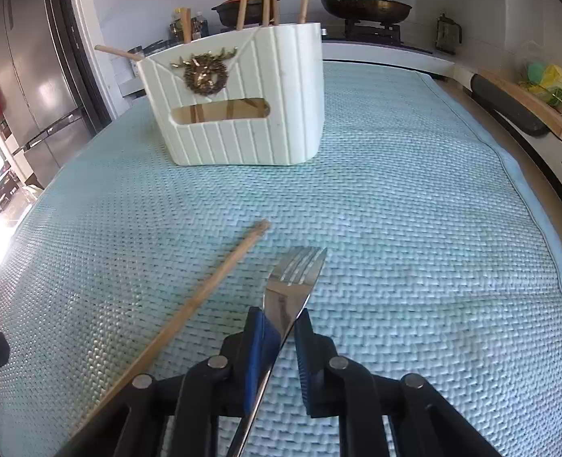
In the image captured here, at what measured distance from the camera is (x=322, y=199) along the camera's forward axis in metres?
0.183

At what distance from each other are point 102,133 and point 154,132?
22.8cm

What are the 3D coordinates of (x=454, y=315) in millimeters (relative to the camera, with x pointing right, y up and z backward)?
(101, -48, -112)

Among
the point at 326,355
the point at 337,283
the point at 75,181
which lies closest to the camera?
the point at 326,355

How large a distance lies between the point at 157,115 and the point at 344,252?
0.205 meters

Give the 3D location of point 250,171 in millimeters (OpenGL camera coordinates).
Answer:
(-28, 51, -220)

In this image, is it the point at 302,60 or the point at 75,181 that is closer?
the point at 302,60

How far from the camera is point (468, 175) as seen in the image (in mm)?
195

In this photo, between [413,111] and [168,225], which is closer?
[168,225]

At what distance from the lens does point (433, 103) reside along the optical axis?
1.064 ft

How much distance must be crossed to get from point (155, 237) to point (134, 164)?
15.8 centimetres

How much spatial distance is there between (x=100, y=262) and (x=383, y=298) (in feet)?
0.702

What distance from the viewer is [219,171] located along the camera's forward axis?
226mm

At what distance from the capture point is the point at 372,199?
17.8 centimetres

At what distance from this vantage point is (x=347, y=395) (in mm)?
57

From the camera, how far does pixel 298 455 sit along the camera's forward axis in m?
0.077

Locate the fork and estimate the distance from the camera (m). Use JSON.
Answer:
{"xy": [295, 282], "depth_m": 0.129}

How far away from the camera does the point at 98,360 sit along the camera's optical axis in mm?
111
